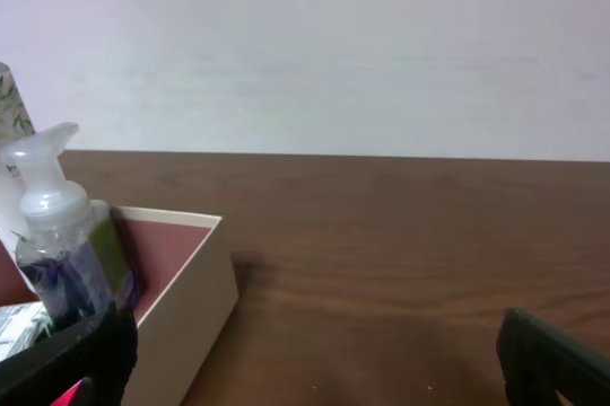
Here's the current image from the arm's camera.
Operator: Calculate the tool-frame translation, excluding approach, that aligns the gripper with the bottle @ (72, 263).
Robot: Shift 17.4 cm left and 7.6 cm down.
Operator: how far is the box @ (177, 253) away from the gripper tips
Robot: Approximately 25.6 cm.
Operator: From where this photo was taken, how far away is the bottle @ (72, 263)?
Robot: Maybe 25.8 cm.
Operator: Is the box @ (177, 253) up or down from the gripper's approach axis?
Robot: Shift down.
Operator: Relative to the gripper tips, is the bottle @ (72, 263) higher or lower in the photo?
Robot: In the photo, the bottle @ (72, 263) appears higher than the gripper tips.
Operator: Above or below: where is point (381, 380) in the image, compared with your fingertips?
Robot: In the image, point (381, 380) is below the fingertips.
